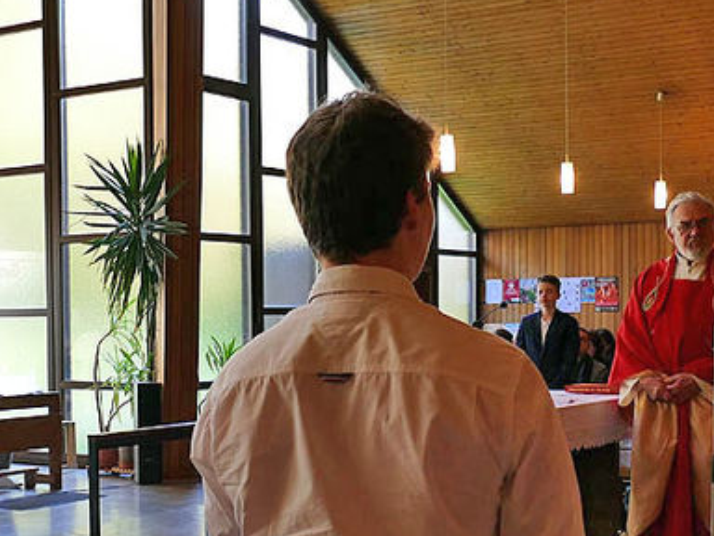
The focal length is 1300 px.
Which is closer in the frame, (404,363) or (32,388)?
(404,363)

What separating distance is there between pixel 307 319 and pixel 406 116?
0.76 feet

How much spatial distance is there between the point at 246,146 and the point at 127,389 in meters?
2.58

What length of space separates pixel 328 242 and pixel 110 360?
8.39 meters

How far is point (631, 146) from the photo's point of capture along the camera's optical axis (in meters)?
11.6

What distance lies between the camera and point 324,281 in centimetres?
138

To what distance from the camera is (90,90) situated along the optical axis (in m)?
10.1

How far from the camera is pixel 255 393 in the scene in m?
1.37

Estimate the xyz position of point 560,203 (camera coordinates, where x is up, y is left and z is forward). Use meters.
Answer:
(0.60, -1.94, 12.81)

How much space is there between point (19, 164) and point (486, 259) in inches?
207

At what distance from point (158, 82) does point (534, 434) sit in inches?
301

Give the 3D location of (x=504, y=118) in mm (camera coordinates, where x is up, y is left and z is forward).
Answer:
(1294, -1272, 11654)

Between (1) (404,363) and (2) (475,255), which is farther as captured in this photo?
(2) (475,255)

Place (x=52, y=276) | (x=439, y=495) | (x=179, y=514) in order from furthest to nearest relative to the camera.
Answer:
(x=52, y=276), (x=179, y=514), (x=439, y=495)

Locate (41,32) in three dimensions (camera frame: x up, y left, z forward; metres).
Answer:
(1.88, 2.53, 10.39)

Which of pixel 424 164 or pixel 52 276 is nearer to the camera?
pixel 424 164

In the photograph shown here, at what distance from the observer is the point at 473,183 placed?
42.2ft

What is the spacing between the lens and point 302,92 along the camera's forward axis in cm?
1139

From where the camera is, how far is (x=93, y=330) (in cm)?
1006

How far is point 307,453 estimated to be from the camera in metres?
1.33

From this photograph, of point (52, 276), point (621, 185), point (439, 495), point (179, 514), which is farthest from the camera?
point (621, 185)

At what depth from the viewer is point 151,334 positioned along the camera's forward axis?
29.6ft

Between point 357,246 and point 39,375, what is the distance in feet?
30.9
